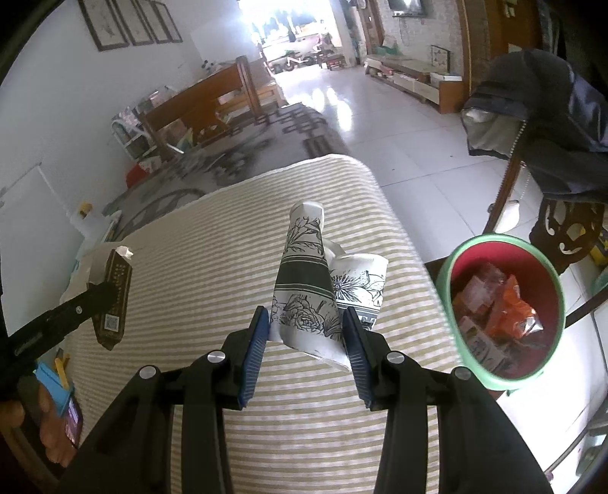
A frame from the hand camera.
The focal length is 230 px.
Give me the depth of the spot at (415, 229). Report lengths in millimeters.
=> About 1124 millimeters
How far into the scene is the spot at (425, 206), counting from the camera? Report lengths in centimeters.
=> About 118.8 centimeters
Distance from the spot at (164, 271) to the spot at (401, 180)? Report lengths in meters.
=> About 1.417 meters
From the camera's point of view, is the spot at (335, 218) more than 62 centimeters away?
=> No
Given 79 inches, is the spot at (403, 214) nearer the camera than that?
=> Yes
